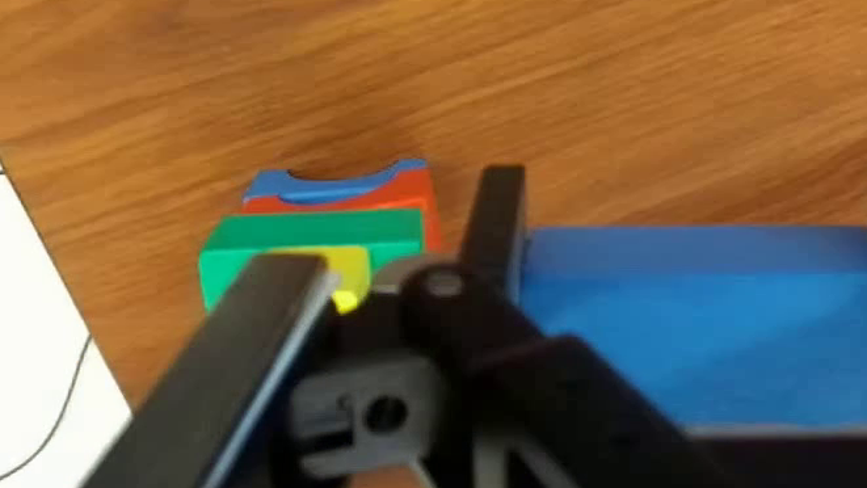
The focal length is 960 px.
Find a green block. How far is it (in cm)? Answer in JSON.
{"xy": [379, 228], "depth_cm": 27.1}
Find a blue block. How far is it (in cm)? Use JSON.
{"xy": [746, 320], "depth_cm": 14.1}
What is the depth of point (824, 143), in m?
0.36
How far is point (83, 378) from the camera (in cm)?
112.5
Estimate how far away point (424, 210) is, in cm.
29.3
